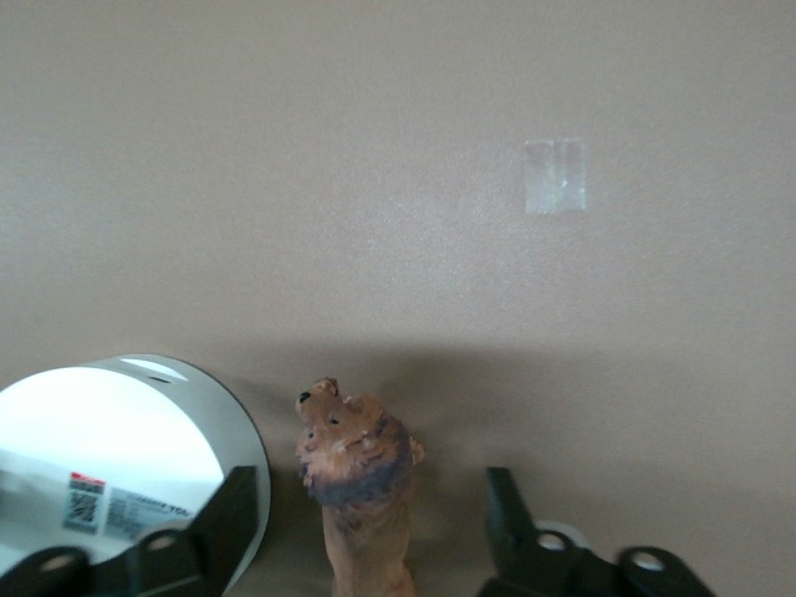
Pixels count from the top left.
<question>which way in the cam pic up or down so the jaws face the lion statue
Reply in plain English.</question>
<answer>Up, in the image.</answer>
